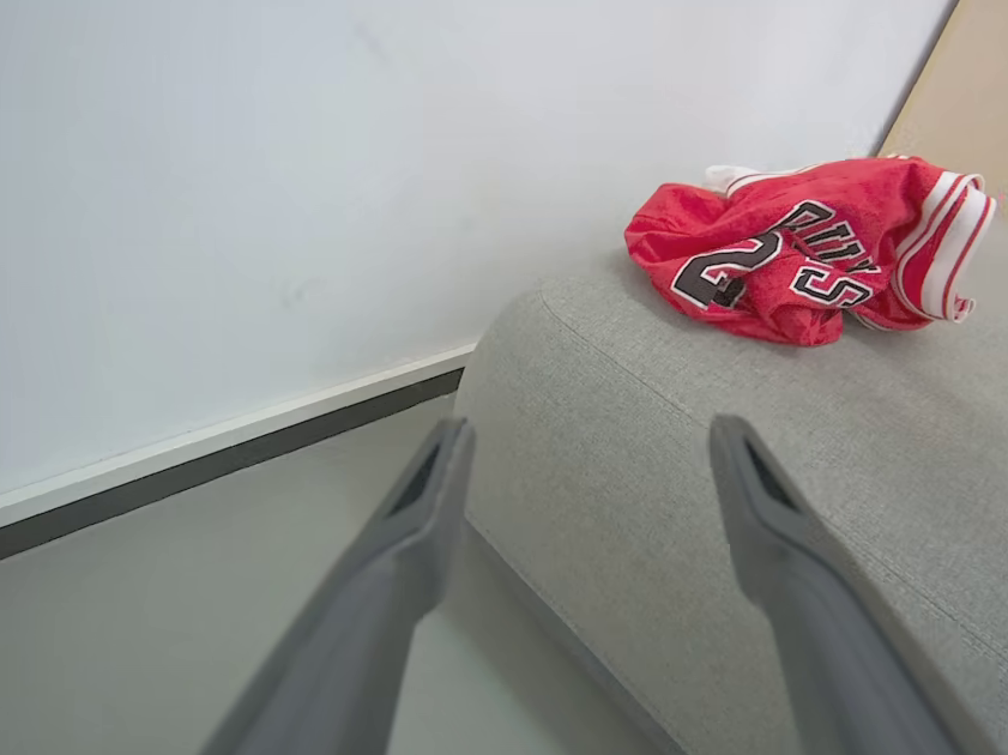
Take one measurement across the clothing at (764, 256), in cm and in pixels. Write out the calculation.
True size ≈ 21.7 cm
Opposite edges: (636, 264), (976, 244)
Apparent size = √((976 − 636)² + (264 − 244)²) = 341 px
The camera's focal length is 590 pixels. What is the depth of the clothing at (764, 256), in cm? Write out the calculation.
Distance = focal length × true size / apparent size = 590 × 21.7 / 341 = 37.5 cm
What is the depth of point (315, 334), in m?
0.600
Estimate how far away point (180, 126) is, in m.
0.413
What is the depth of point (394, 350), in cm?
68.9
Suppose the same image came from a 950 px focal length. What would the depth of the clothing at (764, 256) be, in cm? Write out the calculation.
Distance = focal length × true size / apparent size = 950 × 21.7 / 341 = 60.5 cm
